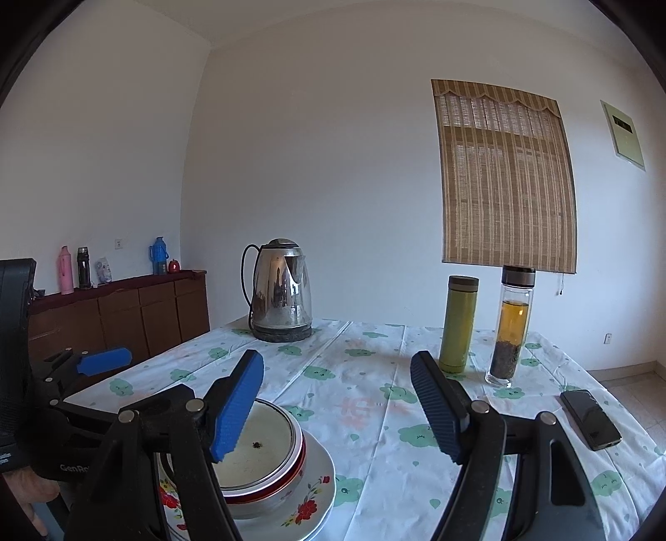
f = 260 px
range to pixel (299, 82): 68 inches
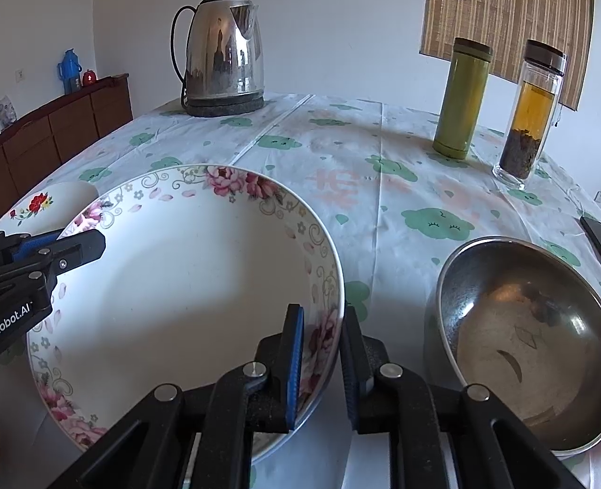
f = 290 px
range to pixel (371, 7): 46 inches
